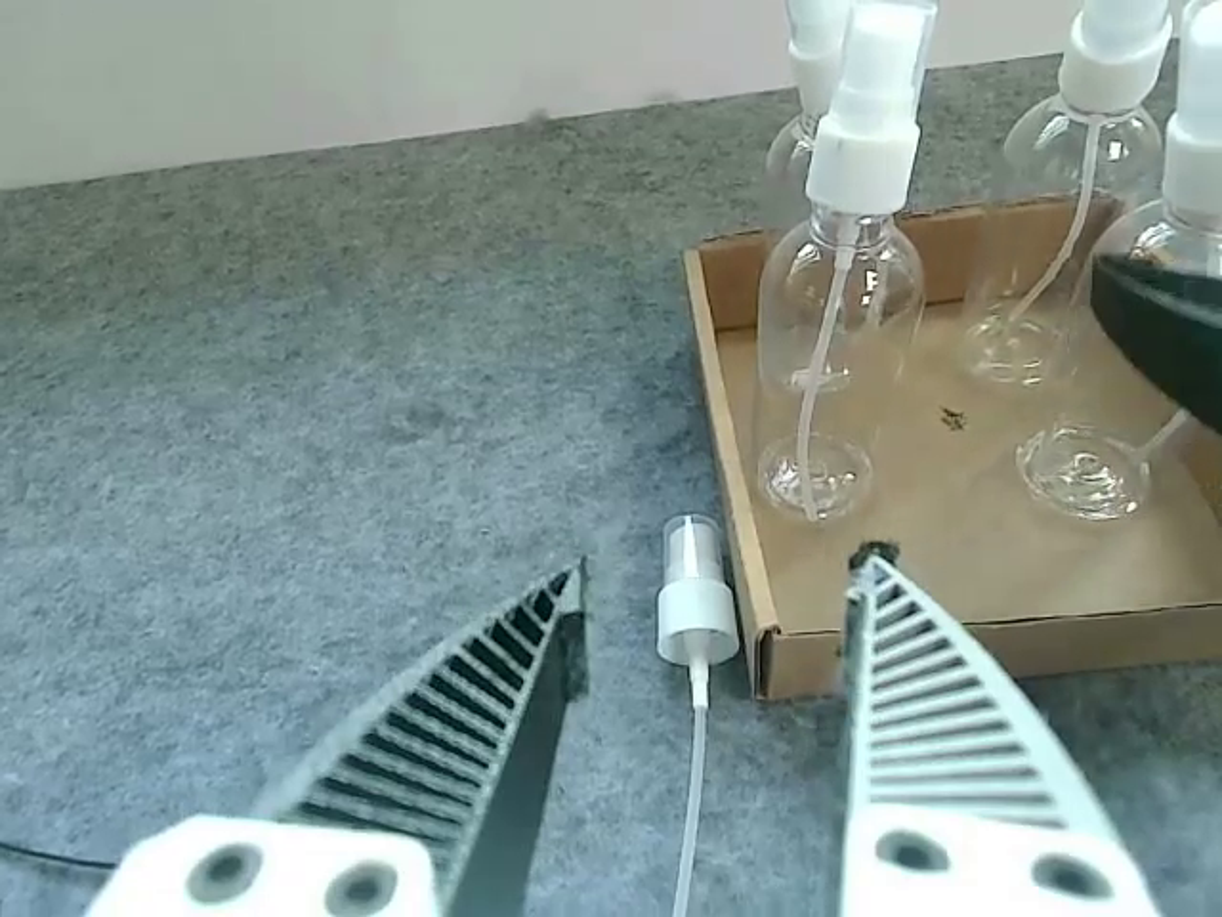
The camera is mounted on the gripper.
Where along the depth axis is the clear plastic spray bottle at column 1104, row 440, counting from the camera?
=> 28.0 centimetres
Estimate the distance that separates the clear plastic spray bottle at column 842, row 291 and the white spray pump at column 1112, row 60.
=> 8.3 centimetres
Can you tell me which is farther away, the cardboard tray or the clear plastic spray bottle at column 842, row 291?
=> The cardboard tray
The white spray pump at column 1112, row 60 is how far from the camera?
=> 20.6 centimetres
